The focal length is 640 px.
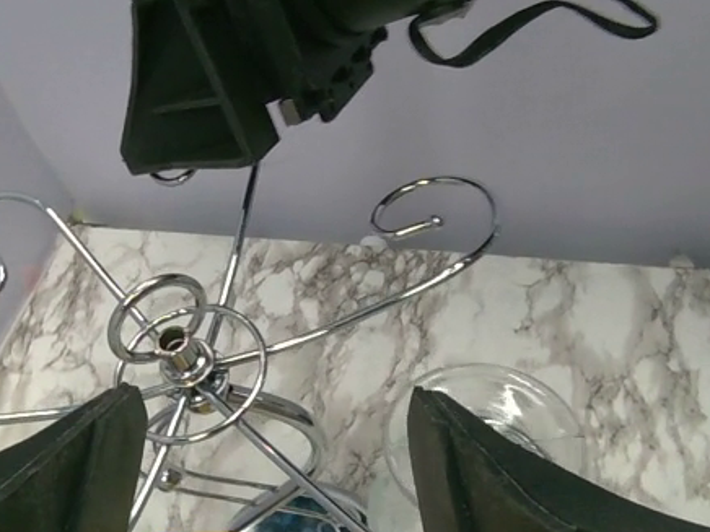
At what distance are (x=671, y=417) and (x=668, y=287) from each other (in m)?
0.135

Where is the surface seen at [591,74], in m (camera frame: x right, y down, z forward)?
(0.184, -0.149, 0.529)

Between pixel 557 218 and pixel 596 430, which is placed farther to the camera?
pixel 557 218

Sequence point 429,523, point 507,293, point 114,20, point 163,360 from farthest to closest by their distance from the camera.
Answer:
point 507,293, point 114,20, point 163,360, point 429,523

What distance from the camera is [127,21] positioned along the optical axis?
56.2 cm

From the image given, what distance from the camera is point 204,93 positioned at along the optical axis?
23.2cm

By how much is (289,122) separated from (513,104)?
37.8cm

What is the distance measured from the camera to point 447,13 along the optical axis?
0.207 m

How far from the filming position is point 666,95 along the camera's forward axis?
21.02 inches

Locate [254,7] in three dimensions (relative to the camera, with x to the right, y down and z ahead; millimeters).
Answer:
(-31, -79, 200)

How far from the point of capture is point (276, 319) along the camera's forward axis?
0.626 meters

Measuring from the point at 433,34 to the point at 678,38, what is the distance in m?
0.176

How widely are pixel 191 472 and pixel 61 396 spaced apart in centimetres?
16.8

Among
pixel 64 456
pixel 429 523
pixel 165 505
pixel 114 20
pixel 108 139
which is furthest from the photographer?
pixel 108 139

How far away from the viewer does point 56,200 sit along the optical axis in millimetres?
728

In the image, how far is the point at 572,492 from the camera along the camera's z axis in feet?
0.280

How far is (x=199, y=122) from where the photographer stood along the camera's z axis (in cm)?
24.0

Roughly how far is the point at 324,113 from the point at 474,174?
1.371ft

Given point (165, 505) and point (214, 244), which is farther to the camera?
point (214, 244)

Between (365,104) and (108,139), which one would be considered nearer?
(365,104)

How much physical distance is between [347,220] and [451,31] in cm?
24.4

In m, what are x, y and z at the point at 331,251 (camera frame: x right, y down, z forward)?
(-0.026, -0.014, 0.676)

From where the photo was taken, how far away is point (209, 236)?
0.702 metres
